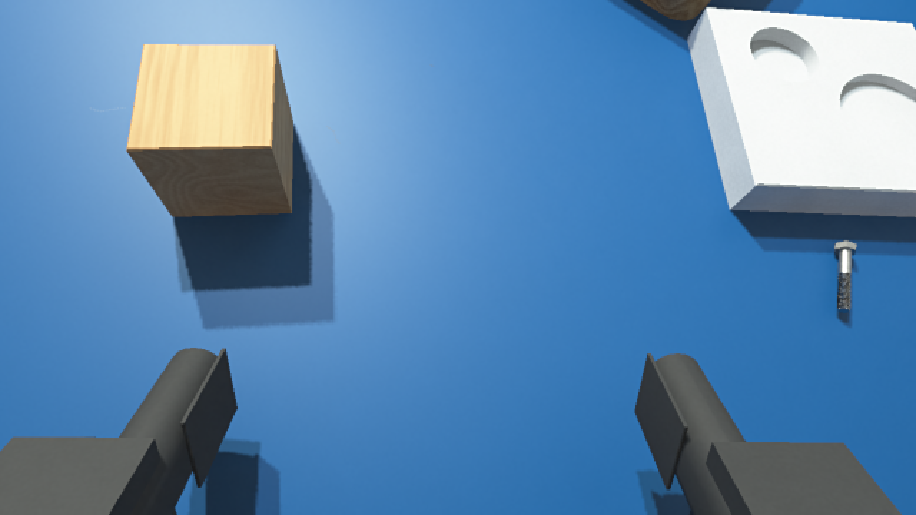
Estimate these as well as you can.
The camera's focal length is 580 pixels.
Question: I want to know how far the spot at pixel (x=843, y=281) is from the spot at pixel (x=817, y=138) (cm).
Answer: 4.0

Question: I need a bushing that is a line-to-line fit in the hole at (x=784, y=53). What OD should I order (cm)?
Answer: 2.1

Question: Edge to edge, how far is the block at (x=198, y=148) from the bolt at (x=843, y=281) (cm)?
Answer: 14.2

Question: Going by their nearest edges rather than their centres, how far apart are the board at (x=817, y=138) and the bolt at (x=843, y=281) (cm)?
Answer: 1.0

